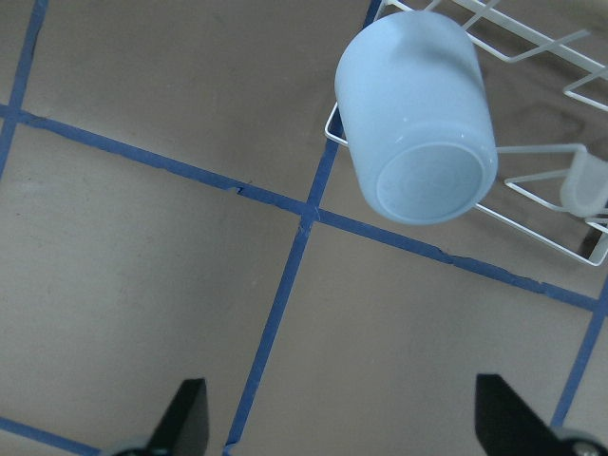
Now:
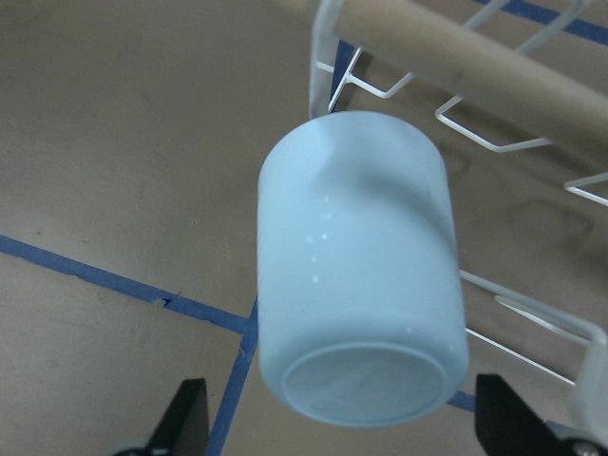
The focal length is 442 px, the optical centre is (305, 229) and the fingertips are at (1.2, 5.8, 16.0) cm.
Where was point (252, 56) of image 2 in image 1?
out of view
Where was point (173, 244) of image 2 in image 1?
[244, 143]
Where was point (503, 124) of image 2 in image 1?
[514, 38]
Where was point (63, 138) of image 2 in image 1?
[149, 53]
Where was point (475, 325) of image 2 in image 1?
[488, 204]
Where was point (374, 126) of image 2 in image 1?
[430, 20]
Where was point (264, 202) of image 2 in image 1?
[347, 79]
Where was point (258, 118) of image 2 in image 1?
[314, 35]
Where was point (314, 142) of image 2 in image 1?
[388, 31]
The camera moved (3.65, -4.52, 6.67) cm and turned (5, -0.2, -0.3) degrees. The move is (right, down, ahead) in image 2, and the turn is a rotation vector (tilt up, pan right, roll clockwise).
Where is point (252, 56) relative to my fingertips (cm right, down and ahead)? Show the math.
In image 1: out of view, so can't triangulate
Estimated depth ≈ 26.8 cm
Right of the camera = (x − centre x) × depth / focal length = (252 − 305) × 26.8 / 442 = -3.2 cm
Down from the camera = (y − centre y) × depth / focal length = (56 − 229) × 26.8 / 442 = -10.5 cm
Offset = (right, down, depth) − fingertips = (-3.2, -10.5, 26.8) − (1.2, 5.8, 16.0) = (-4.4, -16.3, 10.8) cm
Is that point where the fingertips would close? no
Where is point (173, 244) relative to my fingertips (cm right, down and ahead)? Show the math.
In image 1: (244, 143)
Lens distortion: small
Without the rotation = (244, 143) rotated by (-5, 0.2, 0.3) degrees = (247, 182)
Disparity in x = 247 − 173 = 74 px
Pixels from centre = 247 − 305 = -58 px
Depth = (focal length × move right − pixels from centre × move ahead) / disparity = (442 × 3.65 − (-58) × 6.67) / 74 = (1613.3 − (-386.86)) / 74 = 2000.16 / 74 = 27.0 cm
Right of the camera = (x − centre x) × depth / focal length = (173 − 305) × 27.0 / 442 = -8.1 cm
Down from the camera = (y − centre y) × depth / focal length = (244 − 229) × 27.0 / 442 = 0.9 cm
Offset = (right, down, depth) − fingertips = (-8.1, 0.9, 27.0) − (1.2, 5.8, 16.0) = (-9.3, -4.9, 11.0) cm
Is that point where the fingertips would close? no
